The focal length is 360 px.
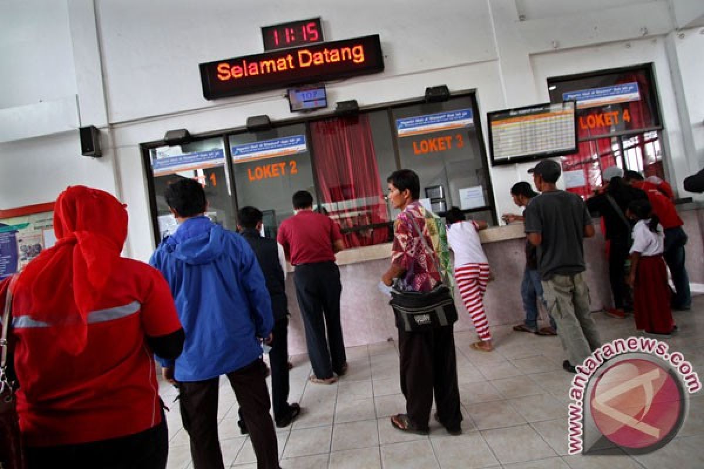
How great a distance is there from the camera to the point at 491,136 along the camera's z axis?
13.7ft

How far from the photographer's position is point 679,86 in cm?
425

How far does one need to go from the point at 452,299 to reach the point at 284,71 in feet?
10.8

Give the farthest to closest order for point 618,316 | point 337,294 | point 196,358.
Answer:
point 618,316, point 337,294, point 196,358

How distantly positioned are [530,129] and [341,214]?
7.81 ft

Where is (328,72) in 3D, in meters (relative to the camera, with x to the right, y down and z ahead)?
(-0.27, -1.83, 4.10)

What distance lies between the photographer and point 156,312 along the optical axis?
3.81ft

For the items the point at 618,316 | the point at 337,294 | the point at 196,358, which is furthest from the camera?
the point at 618,316

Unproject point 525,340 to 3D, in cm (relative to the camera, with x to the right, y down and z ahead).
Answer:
(171, 105, 357)

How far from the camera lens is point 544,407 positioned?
229cm

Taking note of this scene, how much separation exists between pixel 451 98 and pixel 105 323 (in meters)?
4.31

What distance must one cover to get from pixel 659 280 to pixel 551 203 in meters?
1.37

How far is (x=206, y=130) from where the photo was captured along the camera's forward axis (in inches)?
169

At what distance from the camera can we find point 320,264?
10.4 ft

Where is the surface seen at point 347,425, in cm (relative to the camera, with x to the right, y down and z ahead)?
(-3, 128, 242)

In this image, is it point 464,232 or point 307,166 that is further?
point 307,166

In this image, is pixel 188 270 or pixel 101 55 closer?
pixel 188 270

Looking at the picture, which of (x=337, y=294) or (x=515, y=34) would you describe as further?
(x=515, y=34)

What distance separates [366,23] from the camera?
427cm

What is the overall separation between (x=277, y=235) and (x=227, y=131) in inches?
74.9

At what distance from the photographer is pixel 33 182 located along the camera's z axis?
169 inches

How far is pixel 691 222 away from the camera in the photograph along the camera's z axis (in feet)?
13.6

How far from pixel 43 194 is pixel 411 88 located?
14.9 feet
